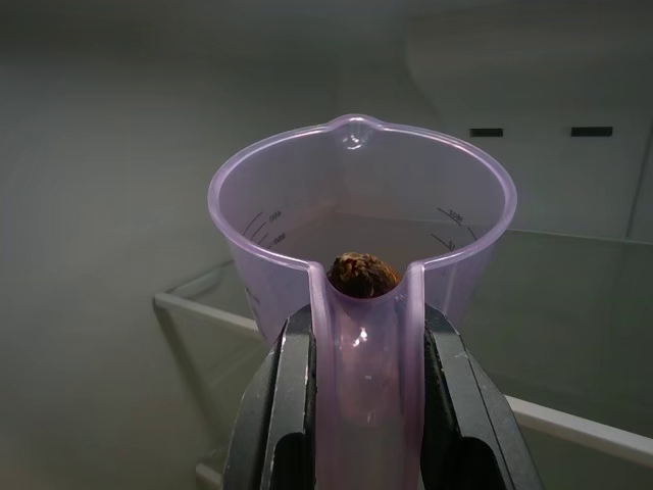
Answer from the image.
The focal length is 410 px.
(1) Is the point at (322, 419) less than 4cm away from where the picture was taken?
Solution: Nope
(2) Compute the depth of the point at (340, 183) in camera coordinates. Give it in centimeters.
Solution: It's about 16.7cm away.
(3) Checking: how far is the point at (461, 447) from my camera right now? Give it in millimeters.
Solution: That's 67mm.
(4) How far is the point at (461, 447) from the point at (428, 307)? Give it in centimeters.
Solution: Roughly 3.0cm.
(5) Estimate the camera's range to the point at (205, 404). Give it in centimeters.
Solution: The camera is 37.0cm from the point at (205, 404).
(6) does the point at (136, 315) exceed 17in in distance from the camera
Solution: Nope
